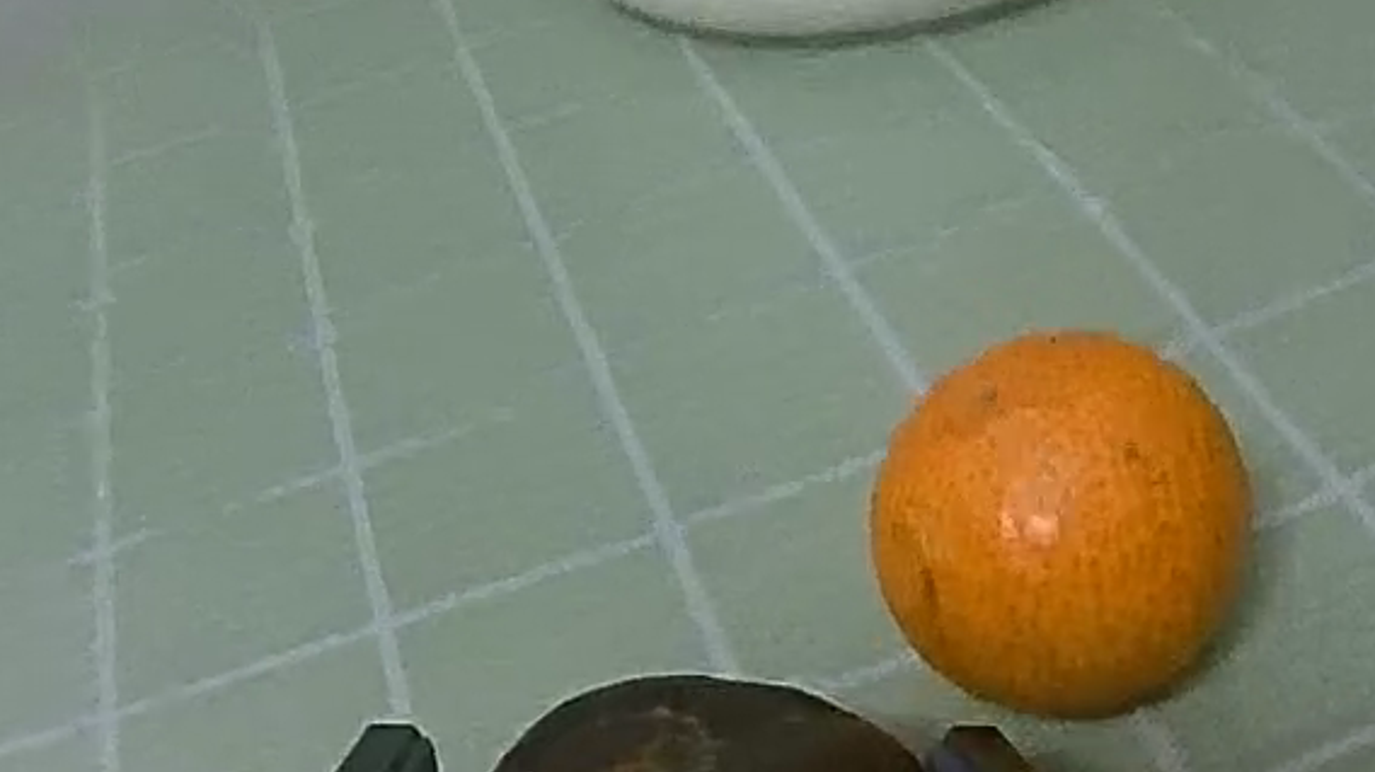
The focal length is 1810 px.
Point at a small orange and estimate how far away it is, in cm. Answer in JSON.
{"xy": [1059, 521], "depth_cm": 16.4}
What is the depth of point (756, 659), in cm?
19.9
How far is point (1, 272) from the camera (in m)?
0.305
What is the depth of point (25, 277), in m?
0.304
